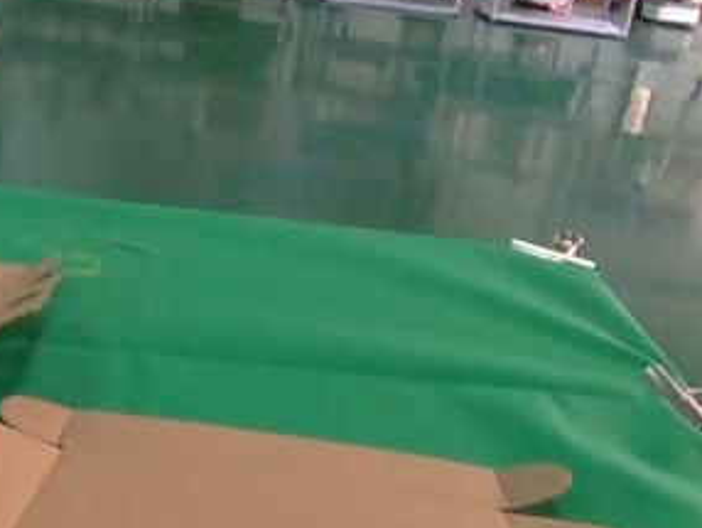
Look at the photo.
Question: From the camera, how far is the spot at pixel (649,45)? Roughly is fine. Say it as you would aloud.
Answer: six hundred six centimetres

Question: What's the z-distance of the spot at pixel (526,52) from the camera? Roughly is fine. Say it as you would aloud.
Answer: five hundred fifty centimetres

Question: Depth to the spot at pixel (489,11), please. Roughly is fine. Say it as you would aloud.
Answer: six hundred twenty-six centimetres

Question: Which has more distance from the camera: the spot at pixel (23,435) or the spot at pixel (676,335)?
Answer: the spot at pixel (676,335)

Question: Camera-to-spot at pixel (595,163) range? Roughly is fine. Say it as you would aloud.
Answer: four hundred three centimetres

